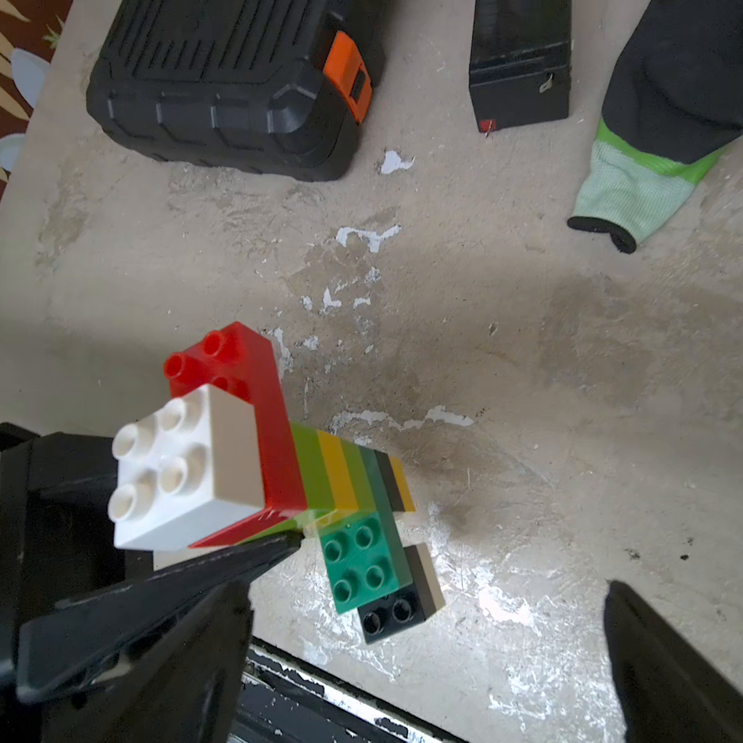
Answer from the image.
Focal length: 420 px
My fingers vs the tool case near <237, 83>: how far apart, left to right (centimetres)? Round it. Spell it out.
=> left: fifteen centimetres
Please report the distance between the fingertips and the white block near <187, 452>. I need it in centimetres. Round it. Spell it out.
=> seven centimetres
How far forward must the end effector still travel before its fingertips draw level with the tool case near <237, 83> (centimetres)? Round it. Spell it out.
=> thirty-three centimetres
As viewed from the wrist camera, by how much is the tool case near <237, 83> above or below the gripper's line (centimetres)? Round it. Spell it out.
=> up: thirteen centimetres
